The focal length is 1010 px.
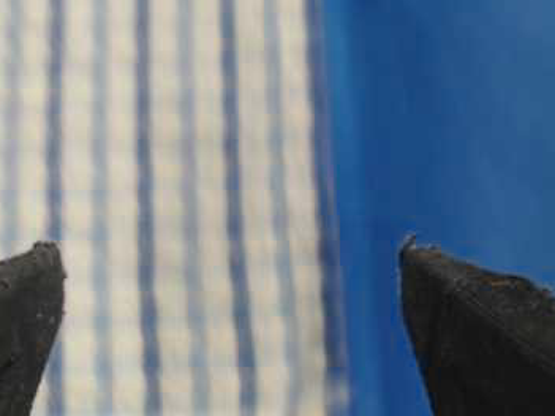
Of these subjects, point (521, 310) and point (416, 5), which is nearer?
point (521, 310)

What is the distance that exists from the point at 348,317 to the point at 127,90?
9.8 centimetres

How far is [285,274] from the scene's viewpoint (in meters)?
0.300

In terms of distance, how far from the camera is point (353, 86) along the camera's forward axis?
0.320m

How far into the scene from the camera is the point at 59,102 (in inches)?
12.20

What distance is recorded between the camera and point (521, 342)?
114 millimetres

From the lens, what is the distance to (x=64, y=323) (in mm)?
289

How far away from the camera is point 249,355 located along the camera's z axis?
292mm

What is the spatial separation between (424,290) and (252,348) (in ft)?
0.482

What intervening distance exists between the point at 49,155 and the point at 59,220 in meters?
0.021

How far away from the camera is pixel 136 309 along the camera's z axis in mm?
292

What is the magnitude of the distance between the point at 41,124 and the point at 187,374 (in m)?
0.089

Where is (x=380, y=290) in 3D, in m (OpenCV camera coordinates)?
(0.030, 0.024, 0.300)

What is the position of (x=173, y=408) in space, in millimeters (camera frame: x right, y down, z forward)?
(-30, 57, 285)

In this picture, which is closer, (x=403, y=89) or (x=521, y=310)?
(x=521, y=310)

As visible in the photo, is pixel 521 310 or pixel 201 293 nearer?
pixel 521 310

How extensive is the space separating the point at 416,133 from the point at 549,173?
0.043 meters

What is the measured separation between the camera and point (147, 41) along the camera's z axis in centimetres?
31.9

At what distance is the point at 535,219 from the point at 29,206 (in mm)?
154

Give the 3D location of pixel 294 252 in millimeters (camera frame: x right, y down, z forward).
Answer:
(5, 13, 302)

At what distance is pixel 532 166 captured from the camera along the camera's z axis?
31.8cm
